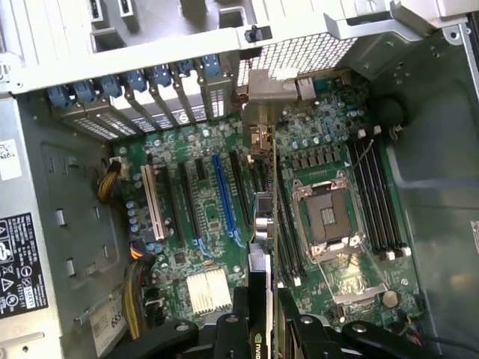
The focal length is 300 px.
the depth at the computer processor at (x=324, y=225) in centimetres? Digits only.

35.3

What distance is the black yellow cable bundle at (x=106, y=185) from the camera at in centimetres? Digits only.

27.8

